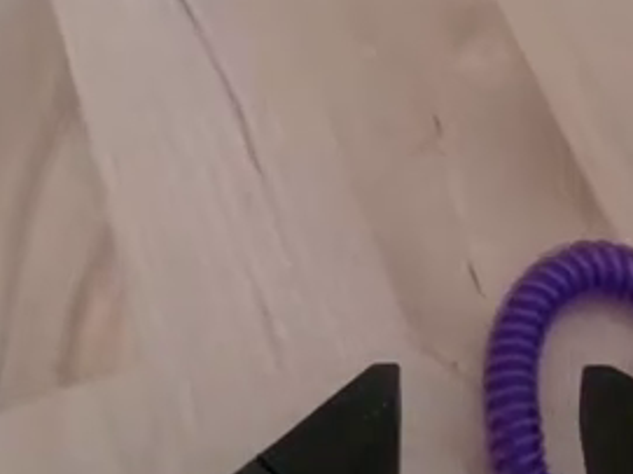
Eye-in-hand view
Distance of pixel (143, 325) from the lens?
5.5 inches
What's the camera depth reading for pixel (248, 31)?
6.6 inches
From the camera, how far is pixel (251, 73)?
6.4 inches
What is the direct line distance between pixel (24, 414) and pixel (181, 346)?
1.1 inches
